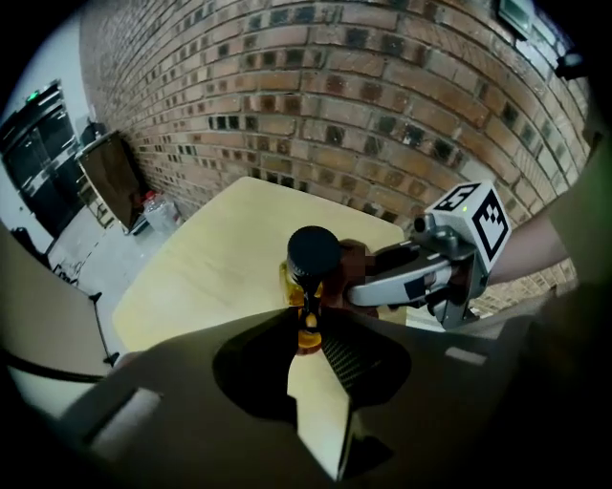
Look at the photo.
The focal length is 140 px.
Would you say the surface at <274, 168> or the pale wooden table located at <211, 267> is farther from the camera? The surface at <274, 168>
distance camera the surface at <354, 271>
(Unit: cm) 13.2 centimetres
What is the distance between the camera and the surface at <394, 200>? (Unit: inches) 14.6 inches
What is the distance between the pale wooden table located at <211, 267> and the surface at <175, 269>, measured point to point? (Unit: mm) 94 millimetres
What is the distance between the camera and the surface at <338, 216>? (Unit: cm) 41.6 centimetres
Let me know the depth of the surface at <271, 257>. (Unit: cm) 30.8 centimetres
